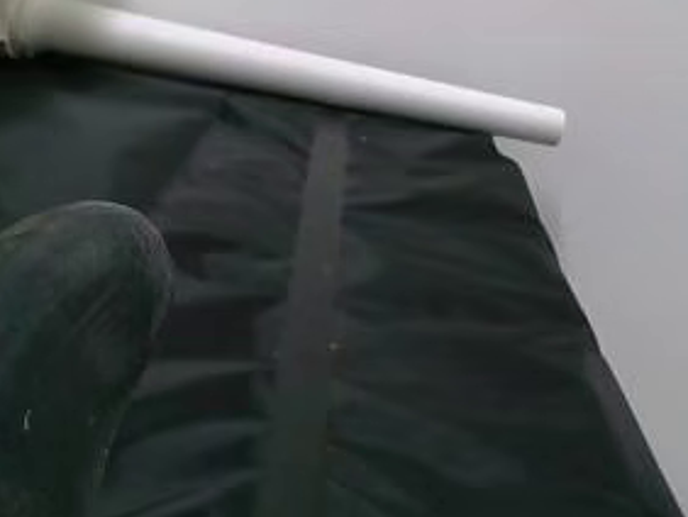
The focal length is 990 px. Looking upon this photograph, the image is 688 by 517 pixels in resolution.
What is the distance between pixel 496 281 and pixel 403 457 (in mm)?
146

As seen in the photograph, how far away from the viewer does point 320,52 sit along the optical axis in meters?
0.678

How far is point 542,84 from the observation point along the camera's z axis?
0.671 m

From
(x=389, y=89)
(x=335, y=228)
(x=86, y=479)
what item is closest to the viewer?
(x=86, y=479)

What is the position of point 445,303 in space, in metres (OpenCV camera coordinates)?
(0.038, 0.016, 0.377)

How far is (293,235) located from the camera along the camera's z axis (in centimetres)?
43.2

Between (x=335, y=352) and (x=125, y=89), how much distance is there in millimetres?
329

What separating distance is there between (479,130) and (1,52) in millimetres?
315

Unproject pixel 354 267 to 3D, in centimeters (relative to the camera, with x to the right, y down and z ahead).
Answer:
(0.4, 0.3, 40.4)

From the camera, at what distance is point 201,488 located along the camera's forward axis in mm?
251

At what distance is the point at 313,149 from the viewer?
55.9cm

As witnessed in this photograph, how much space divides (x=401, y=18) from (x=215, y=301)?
36.4 centimetres

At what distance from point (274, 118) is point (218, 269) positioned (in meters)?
0.228

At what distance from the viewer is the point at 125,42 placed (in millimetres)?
634

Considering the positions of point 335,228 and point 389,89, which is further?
point 389,89

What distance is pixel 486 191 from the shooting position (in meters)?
0.529

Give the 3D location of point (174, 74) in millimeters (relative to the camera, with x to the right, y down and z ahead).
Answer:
(-112, -121, 643)

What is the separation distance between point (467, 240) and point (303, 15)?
28.2cm

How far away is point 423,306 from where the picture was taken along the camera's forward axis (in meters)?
0.372

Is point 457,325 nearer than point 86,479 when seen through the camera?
No

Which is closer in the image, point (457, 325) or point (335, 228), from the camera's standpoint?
point (457, 325)

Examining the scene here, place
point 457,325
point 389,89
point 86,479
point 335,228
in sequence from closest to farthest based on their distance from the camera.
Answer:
point 86,479
point 457,325
point 335,228
point 389,89

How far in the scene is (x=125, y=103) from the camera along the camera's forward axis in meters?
0.576
